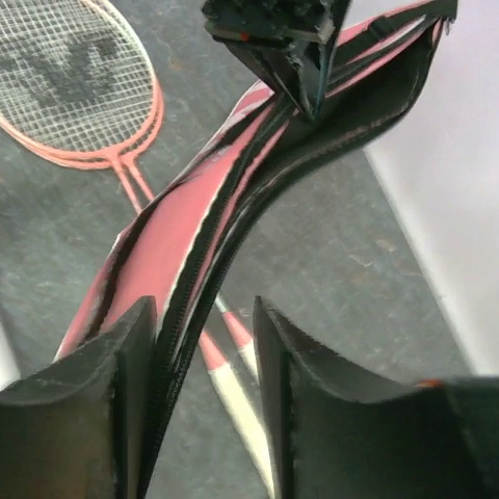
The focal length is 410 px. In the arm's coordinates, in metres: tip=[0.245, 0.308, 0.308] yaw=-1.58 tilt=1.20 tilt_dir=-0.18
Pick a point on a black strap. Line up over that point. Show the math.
Black strap: pixel (384, 26)
Spot straight below the gripper: (86, 352)
Error right in the image ≈ 0.173 m
Error up in the image ≈ 0.243 m
Image right, in the arm's axes = (cos(yaw), sin(yaw)) = (cos(-1.58), sin(-1.58)) = (-0.009, -1.000)
Image up, in the arm's axes = (-sin(yaw), cos(yaw)) = (1.000, -0.009)
Move = error right × image right + error up × image up = 0.173 × (-0.009, -1.000) + 0.243 × (1.000, -0.009) = (0.241, -0.175) m
New position = tip + move = (0.245, 0.308) + (0.241, -0.175) = (0.486, 0.133) m
Distance to move = √(0.241² + (-0.175)²) = 0.298 m
Already lined up (within 0.02 m)? 0.298 ≥ 0.02, so no
